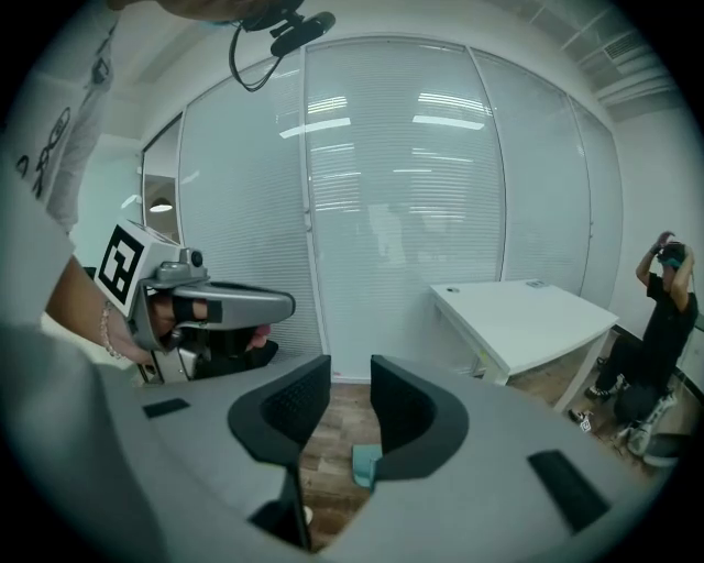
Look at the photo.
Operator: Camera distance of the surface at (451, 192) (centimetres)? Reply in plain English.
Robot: The surface at (451, 192) appears at a camera distance of 71.8 cm.
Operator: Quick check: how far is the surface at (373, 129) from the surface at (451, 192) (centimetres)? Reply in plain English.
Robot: The direct distance between the surface at (373, 129) and the surface at (451, 192) works out to 52.2 cm.
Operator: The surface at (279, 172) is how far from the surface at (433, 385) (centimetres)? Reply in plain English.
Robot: A straight line from the surface at (433, 385) to the surface at (279, 172) would be 106.3 cm long.
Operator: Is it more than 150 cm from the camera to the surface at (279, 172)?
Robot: No.
